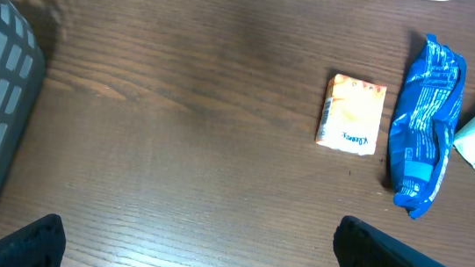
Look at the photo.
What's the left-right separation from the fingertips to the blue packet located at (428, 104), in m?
Right by 0.245 m.

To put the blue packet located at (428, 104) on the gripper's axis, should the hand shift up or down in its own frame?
Down.

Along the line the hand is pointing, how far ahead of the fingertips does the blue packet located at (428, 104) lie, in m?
0.211 m.

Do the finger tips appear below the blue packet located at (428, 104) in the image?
Yes.

